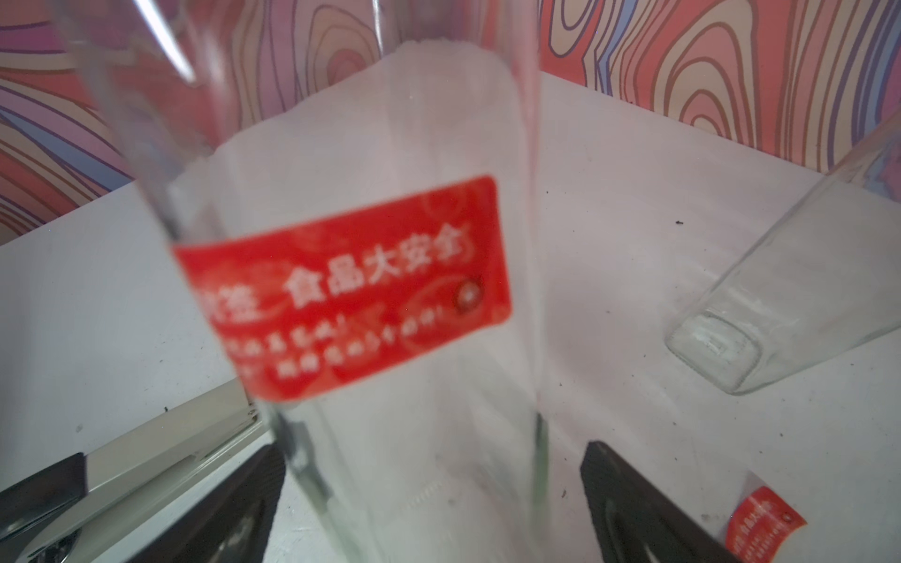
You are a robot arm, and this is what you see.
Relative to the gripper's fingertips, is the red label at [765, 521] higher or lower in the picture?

lower

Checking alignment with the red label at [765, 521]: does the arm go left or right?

right

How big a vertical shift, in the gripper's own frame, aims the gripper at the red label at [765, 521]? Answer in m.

down by 0.100 m

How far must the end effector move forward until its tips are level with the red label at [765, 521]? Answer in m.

0.040 m

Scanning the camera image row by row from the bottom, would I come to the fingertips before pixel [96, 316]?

yes

